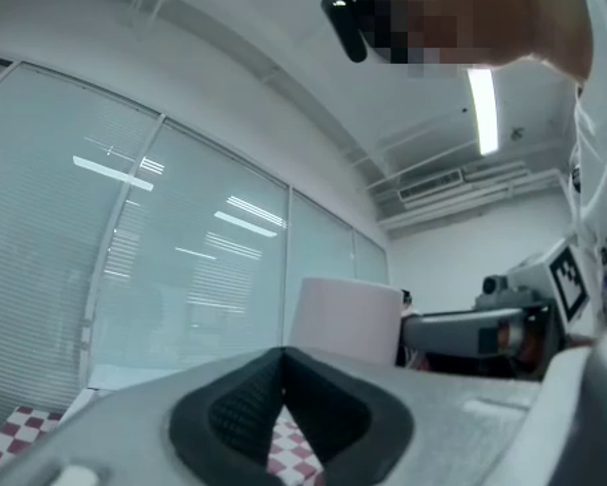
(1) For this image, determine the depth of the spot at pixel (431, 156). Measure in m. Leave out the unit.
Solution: 2.91
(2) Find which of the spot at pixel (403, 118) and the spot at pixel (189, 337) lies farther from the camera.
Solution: spot at pixel (403, 118)
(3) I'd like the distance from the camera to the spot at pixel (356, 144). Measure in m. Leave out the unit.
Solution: 2.96
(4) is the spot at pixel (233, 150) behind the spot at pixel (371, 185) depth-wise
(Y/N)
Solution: N
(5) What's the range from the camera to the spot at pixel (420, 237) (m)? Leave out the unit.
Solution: 3.47
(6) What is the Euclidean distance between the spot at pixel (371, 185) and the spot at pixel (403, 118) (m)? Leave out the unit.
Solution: 1.17
